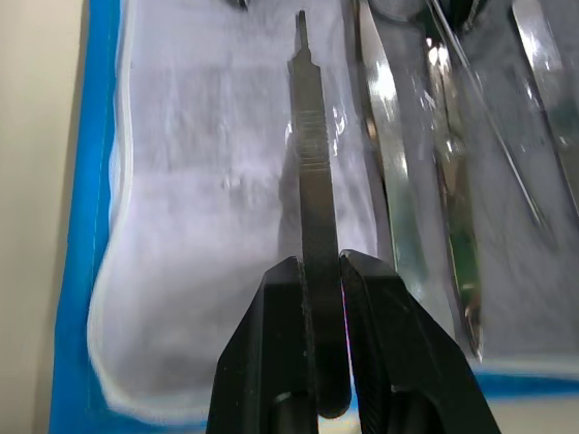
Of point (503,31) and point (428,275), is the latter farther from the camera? No.
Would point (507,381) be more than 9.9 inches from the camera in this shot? No.
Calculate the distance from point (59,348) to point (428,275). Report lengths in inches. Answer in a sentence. The distance is about 4.3 inches.
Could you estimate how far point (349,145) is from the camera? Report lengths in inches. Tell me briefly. Roughly 5.1 inches.
